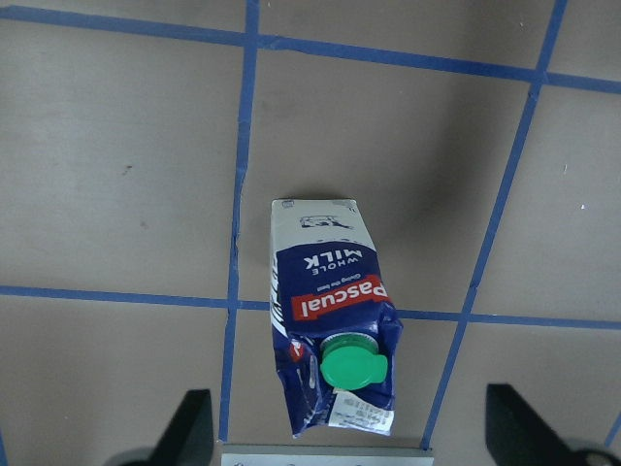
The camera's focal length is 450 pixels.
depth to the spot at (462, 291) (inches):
17.8
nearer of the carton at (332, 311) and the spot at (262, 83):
carton at (332, 311)
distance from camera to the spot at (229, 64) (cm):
34.9
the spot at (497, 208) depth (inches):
16.4
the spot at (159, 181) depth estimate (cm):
38.2
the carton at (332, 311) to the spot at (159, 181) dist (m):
0.214
